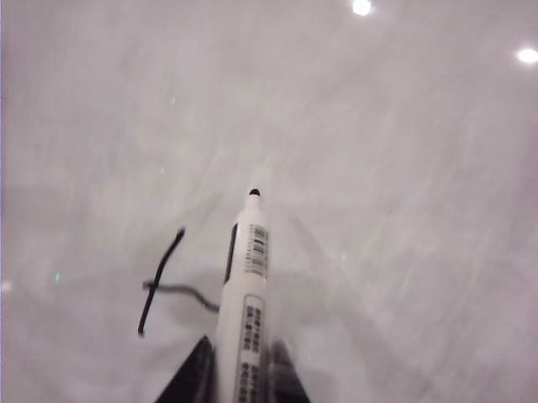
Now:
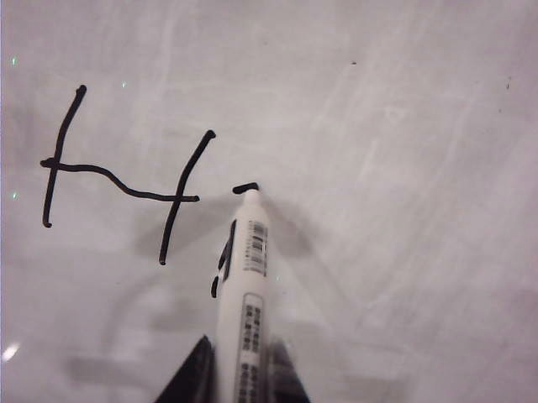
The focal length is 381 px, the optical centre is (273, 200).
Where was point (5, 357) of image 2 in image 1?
out of view
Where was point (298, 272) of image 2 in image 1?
[349, 379]
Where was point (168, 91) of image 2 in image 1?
hidden
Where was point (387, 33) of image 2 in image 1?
[412, 195]
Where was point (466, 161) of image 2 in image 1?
[485, 289]
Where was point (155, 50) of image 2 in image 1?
[239, 207]
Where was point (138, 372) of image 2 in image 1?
out of view
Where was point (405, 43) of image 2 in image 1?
[427, 202]
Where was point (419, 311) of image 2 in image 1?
out of view
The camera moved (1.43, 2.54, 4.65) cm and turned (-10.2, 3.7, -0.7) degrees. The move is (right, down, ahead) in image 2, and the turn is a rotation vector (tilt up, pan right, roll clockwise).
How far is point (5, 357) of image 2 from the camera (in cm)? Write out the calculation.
In image 1: out of view, so can't triangulate
Depth by eye ≈ 21.5 cm
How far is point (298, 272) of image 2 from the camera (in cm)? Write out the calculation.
In image 1: (349, 379)
Lens distortion: small
Without the rotation = (349, 379) rotated by (10.2, -3.7, 0.7) degrees = (318, 301)
Parallax in y = 301 − 272 = 29 px
Pixels from centre = 301 − 200 = 101 px
Depth = (focal length × move down − pixels from centre × move ahead) / parallax = (381 × 2.54 − 101 × 4.65) / 29 = (967.74 − 469.65) / 29 = 498.09 / 29 = 17.2 cm
